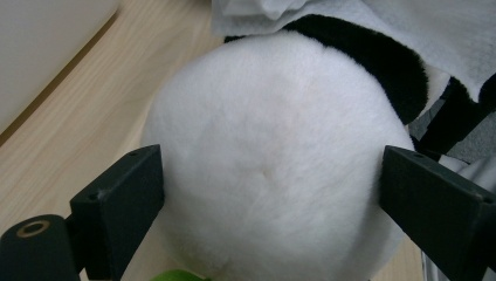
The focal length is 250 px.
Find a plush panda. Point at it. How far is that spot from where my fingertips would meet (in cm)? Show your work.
Where the fingertips would meet: pixel (269, 157), depth ~ 11.4 cm
Plush panda: pixel (277, 116), depth ~ 8.3 cm
Forward = object depth - fingertip depth = 8.3 - 11.4 = -3.1 cm
Right of the fingertips ~ 0.0 cm
Down from the fingertips ~ -1.5 cm
Total distance = sqrt(forward**2 + right**2 + down**2) = sqrt((-3.1)**2 + 0.0**2 + (-1.5)**2) = 3.4 cm
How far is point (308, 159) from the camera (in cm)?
7.9
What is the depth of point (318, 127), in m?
0.083
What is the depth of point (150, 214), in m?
0.078
